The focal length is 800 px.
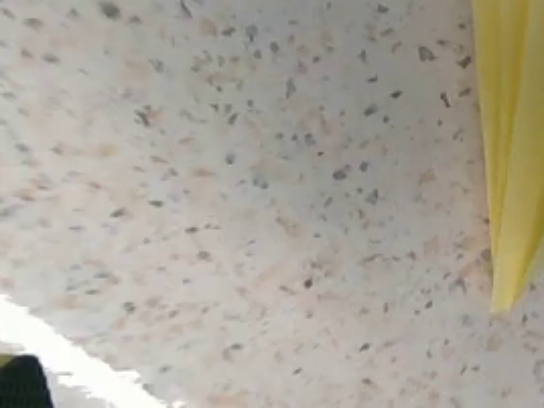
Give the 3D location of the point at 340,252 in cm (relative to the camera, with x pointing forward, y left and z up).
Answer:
(19.4, -1.7, -1.1)

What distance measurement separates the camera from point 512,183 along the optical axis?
18.3 cm

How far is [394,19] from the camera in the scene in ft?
0.590

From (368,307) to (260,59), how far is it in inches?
2.58

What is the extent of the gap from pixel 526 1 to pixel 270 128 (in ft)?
0.213

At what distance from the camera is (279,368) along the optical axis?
20.0cm

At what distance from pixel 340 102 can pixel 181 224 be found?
4.5 centimetres

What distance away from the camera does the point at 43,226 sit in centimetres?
18.7

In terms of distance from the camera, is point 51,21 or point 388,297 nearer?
point 51,21

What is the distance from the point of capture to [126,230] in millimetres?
189

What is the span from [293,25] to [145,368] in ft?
0.283

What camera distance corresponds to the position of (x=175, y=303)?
19.4 centimetres

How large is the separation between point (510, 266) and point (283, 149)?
0.063 meters

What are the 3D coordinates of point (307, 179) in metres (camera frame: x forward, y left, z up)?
(0.188, -0.009, 0.006)

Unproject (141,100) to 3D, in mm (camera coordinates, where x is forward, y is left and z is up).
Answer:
(181, 28, 23)

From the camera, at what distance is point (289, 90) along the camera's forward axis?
18.3 cm

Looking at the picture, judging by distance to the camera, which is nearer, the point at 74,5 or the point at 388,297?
the point at 74,5

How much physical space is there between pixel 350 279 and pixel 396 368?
27 mm

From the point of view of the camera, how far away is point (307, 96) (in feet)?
0.602

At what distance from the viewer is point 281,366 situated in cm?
20.0
